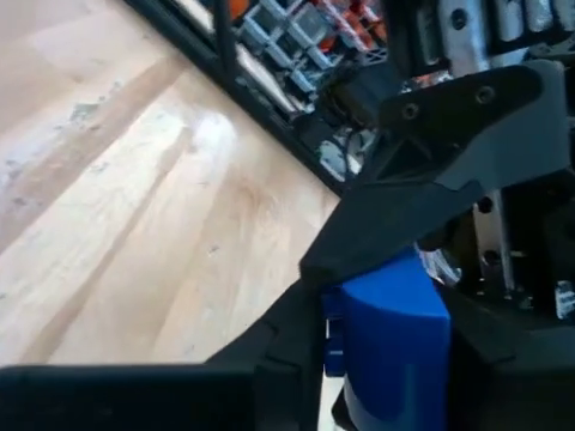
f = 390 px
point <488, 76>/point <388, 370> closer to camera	point <388, 370>
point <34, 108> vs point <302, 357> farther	point <34, 108>
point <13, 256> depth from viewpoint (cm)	21.8
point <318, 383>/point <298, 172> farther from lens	point <298, 172>
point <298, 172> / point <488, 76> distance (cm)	43.2
